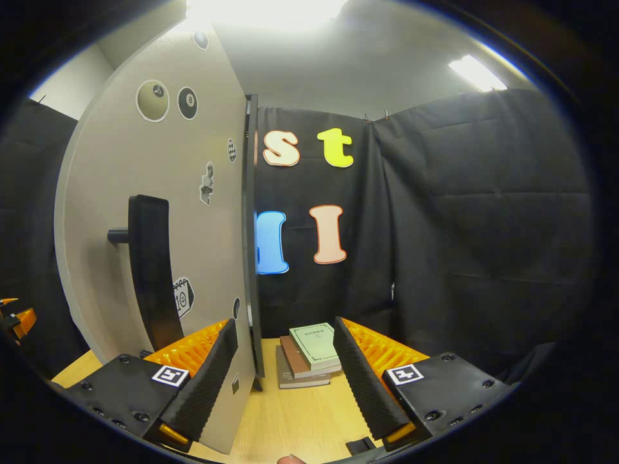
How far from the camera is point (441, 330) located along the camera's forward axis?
65.8 centimetres

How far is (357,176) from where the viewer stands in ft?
3.477

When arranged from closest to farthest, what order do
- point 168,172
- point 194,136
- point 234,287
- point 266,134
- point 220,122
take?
1. point 168,172
2. point 194,136
3. point 220,122
4. point 234,287
5. point 266,134

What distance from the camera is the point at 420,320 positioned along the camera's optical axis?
0.757 meters

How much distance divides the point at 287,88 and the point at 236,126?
107.4 cm

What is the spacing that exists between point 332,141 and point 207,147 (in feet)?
3.182

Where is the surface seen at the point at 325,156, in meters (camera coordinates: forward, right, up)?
(1.021, 0.092, 0.449)

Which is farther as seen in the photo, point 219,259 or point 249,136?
point 249,136

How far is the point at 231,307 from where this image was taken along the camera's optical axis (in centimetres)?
29.8

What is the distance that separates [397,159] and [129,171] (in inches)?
44.26

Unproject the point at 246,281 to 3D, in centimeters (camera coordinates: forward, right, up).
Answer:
(38.6, -12.4, -11.4)

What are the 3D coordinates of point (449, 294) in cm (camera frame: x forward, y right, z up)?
(67.8, 59.9, -28.4)

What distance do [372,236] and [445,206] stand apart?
0.410 meters

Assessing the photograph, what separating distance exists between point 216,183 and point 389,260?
89.8 cm

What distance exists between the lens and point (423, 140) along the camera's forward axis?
0.818 m

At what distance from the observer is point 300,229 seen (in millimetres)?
935

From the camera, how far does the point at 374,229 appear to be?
40.06 inches

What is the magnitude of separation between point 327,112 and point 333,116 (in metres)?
0.046

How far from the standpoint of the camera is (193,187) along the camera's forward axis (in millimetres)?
200

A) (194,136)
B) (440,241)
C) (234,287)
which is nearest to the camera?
(194,136)

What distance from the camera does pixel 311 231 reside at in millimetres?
950

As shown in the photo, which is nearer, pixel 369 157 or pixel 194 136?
pixel 194 136

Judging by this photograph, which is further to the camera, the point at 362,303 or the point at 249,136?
the point at 362,303
